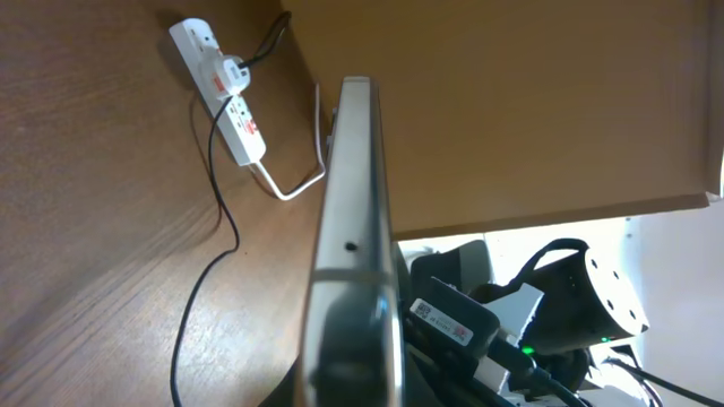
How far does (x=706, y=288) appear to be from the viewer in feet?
7.679

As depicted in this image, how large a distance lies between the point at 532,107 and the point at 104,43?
751 mm

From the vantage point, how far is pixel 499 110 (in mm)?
802

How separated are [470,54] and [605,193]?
44.0 cm

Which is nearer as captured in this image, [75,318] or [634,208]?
[75,318]

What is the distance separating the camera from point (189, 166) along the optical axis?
46.2 centimetres

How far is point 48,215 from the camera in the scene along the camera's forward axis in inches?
11.96

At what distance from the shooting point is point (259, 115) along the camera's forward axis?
0.640 m

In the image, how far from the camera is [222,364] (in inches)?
17.47

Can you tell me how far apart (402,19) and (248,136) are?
444mm

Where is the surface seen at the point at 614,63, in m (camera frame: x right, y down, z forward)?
(0.490, -0.273, 0.706)

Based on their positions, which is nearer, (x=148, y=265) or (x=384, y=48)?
(x=148, y=265)

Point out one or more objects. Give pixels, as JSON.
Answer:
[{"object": "thin black cable", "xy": [238, 240]}, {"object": "phone", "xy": [347, 215]}]

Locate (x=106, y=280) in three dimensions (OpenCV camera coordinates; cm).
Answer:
(-23.6, 7.1, 33.6)

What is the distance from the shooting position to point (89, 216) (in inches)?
13.17

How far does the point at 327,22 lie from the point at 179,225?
1.956ft

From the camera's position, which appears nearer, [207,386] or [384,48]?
[207,386]

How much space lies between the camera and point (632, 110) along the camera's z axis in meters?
0.734
